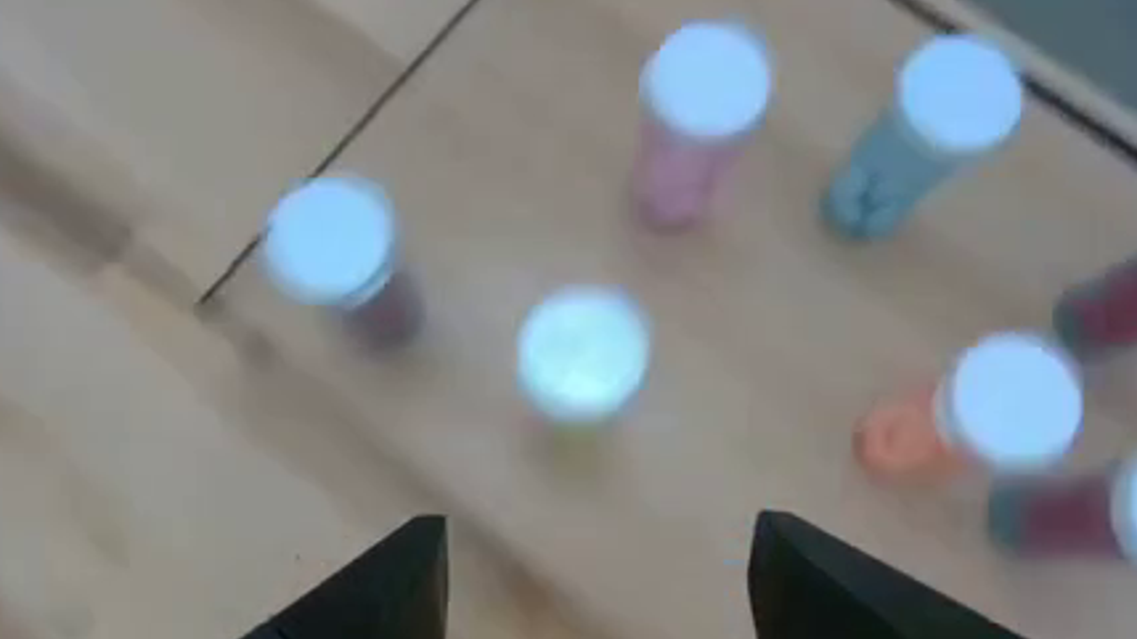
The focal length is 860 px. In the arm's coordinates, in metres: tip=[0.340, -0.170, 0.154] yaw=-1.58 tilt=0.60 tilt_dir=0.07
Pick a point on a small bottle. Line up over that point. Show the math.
Small bottle: pixel (950, 120)
Where the gripper would land: (591, 588)
Offset right in the image ≈ 0.077 m
Offset up in the image ≈ 0.095 m
Image right, in the arm's axes = (cos(yaw), sin(yaw)) = (cos(-1.58), sin(-1.58)) = (-0.009, -1.000)
Image up, in the arm's axes = (-sin(yaw), cos(yaw)) = (1.000, -0.009)
Move = offset right · image right + offset up · image up = 0.077 · (-0.009, -1.000) + 0.095 · (1.000, -0.009) = (0.094, -0.078) m
Goal = tip + move = (0.340, -0.170) + (0.094, -0.078) = (0.434, -0.248) m
Distance to move = √(0.094² + (-0.078)²) = 0.122 m
Lined up already (within 0.02 m)? 0.122 ≥ 0.02, so no
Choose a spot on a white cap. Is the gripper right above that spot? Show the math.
White cap: pixel (708, 80)
Where the gripper would land: (591, 588)
Offset right in the image ≈ 0.026 m
Offset up in the image ≈ 0.104 m
Image right, in the arm's axes = (cos(yaw), sin(yaw)) = (cos(-1.58), sin(-1.58)) = (-0.009, -1.000)
Image up, in the arm's axes = (-sin(yaw), cos(yaw)) = (1.000, -0.009)
Move = offset right · image right + offset up · image up = 0.026 · (-0.009, -1.000) + 0.104 · (1.000, -0.009) = (0.104, -0.027) m
Goal = tip + move = (0.340, -0.170) + (0.104, -0.027) = (0.444, -0.197) m
Distance to move = √(0.104² + (-0.027)²) = 0.107 m
Lined up (within 0.02 m)? 0.107 ≥ 0.02, so no
